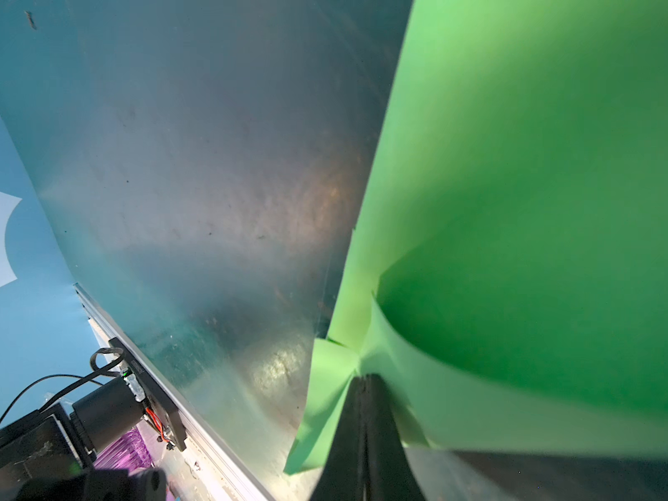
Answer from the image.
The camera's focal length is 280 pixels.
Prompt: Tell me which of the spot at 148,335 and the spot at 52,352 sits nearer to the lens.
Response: The spot at 148,335

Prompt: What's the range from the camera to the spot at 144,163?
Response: 6.2 inches

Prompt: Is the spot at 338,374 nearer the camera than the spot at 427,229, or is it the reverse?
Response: The spot at 427,229

